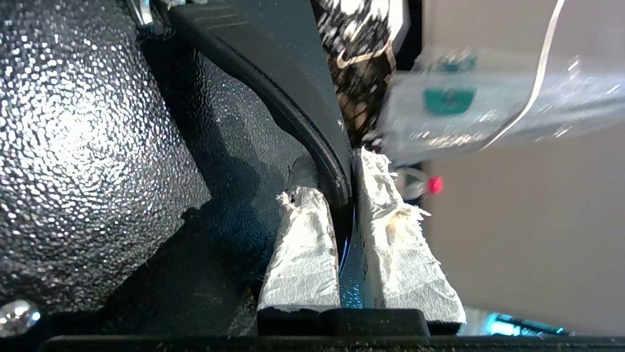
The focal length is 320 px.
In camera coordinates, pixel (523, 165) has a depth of 670 mm.
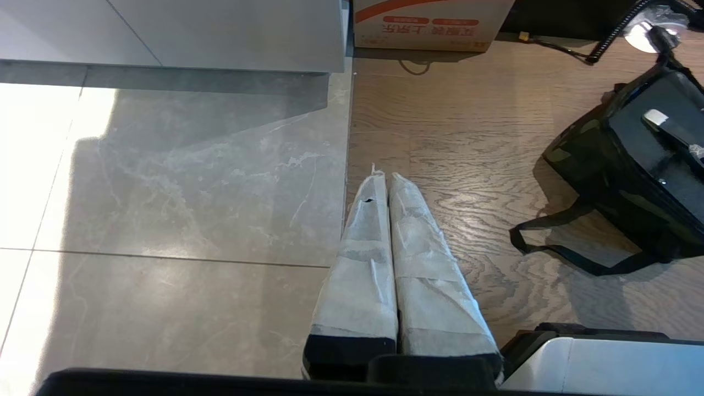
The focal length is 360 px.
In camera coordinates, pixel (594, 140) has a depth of 606 mm.
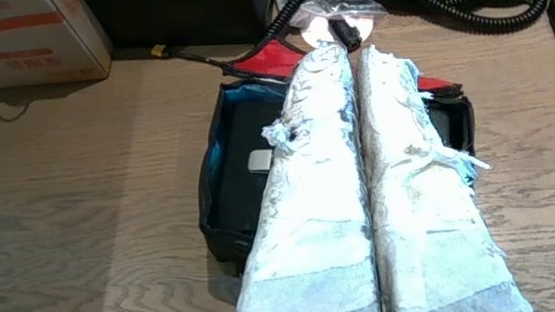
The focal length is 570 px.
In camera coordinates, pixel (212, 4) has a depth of 829 mm.
